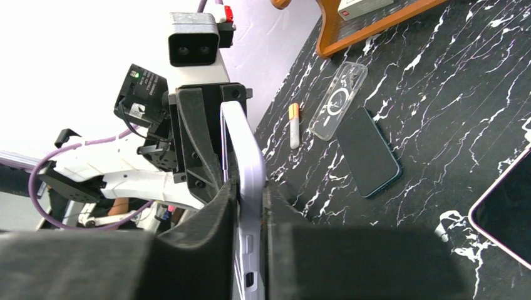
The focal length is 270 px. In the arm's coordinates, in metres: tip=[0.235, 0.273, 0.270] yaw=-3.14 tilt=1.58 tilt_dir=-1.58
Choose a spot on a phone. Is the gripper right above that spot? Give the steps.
Phone: pixel (373, 164)
Going straight down, the gripper lands at: (476, 264)
Error right in the picture ≈ -0.060 m
Error up in the picture ≈ 0.157 m
Picture right, in the arm's axes = (cos(yaw), sin(yaw)) = (cos(-3.14), sin(-3.14)) = (-1.000, -0.002)
Picture up, in the arm's axes = (-sin(yaw), cos(yaw)) = (0.002, -1.000)
Move = error right × picture right + error up × picture up = -0.060 × (-1.000, -0.002) + 0.157 × (0.002, -1.000) = (0.060, -0.157) m
New position = tip + move = (0.235, 0.273) + (0.060, -0.157) = (0.295, 0.116) m
Distance to move = √(0.060² + (-0.157)²) = 0.168 m
Lined up (within 0.02 m)? 0.168 ≥ 0.02, so no
